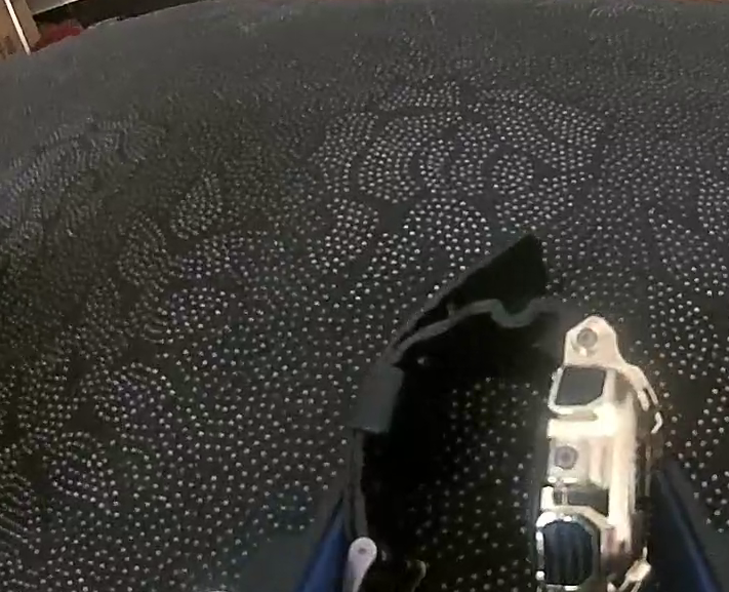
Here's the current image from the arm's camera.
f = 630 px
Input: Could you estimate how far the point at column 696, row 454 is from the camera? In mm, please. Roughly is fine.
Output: 119 mm
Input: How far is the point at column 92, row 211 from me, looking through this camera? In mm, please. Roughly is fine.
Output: 220 mm
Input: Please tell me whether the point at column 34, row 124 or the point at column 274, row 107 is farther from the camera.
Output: the point at column 34, row 124
